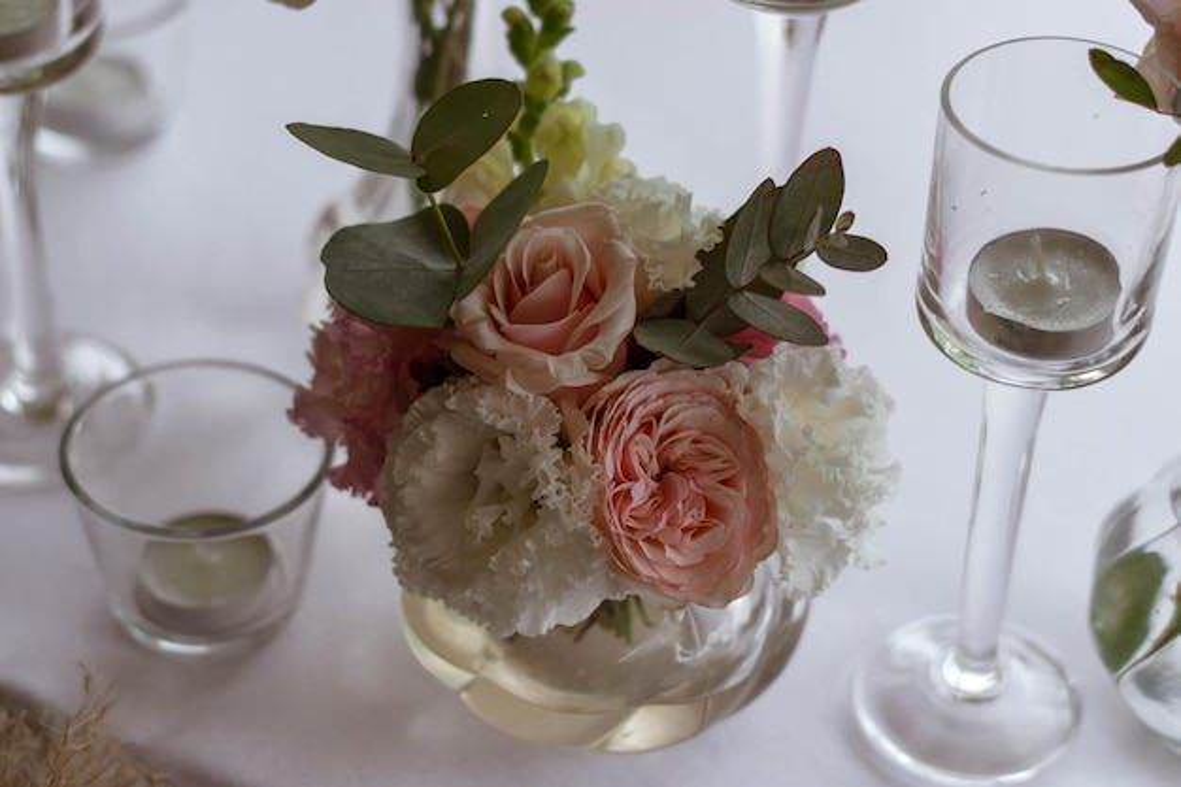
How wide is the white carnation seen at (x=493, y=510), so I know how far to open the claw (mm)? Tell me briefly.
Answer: roughly 64 millimeters
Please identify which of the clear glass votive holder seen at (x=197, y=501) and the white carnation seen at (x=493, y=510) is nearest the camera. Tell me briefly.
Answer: The white carnation.
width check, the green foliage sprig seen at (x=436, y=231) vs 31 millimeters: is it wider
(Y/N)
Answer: Y
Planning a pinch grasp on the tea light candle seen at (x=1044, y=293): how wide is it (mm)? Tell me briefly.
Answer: It measures about 36 millimeters.
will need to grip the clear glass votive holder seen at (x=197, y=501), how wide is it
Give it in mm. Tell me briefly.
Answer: Probably around 70 millimeters.
